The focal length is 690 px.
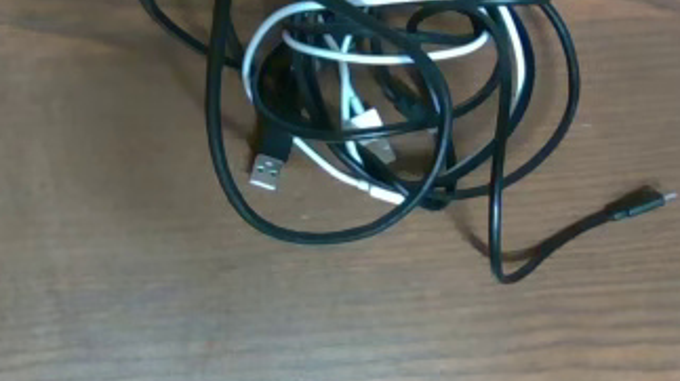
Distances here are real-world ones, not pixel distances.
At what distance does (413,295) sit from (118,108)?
15.6cm

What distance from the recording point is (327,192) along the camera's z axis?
0.312 m

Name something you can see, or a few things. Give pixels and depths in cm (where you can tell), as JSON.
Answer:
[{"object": "small plug", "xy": [653, 201], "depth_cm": 33.1}, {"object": "cables", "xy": [367, 121]}]

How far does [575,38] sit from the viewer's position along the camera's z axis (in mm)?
346

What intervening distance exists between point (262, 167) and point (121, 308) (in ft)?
0.282

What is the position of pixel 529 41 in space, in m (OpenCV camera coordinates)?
(0.086, -0.068, 0.322)

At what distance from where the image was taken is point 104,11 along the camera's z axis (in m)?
0.306

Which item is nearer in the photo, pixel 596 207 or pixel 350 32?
pixel 350 32

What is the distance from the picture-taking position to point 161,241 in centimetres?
29.5

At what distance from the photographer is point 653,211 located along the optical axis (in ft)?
1.116

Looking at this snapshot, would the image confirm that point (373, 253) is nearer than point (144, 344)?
No

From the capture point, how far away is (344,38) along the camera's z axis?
28.1cm

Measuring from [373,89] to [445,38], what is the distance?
0.051 m

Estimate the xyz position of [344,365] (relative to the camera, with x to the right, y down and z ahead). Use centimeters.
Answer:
(0.2, 7.8, 30.1)

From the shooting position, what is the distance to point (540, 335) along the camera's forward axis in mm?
320

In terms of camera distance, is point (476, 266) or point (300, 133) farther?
point (476, 266)

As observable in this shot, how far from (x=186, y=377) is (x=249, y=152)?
0.103 m

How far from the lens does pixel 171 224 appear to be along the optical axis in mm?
297
